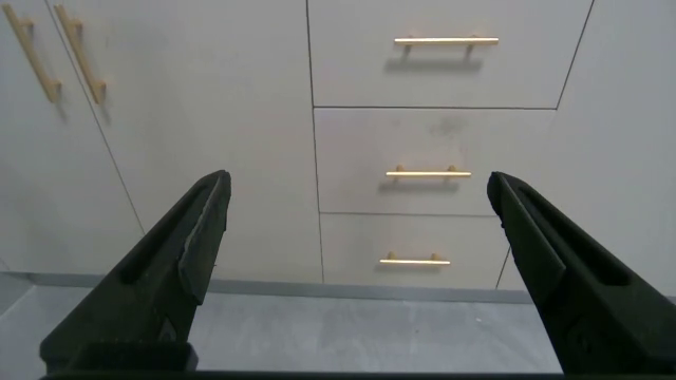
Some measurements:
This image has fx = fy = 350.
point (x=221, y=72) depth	21.8 inches.
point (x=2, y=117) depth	24.9 inches.
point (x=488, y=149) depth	23.5 inches.
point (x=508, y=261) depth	29.2 inches.
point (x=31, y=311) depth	34.9 inches.
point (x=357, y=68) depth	21.1 inches.
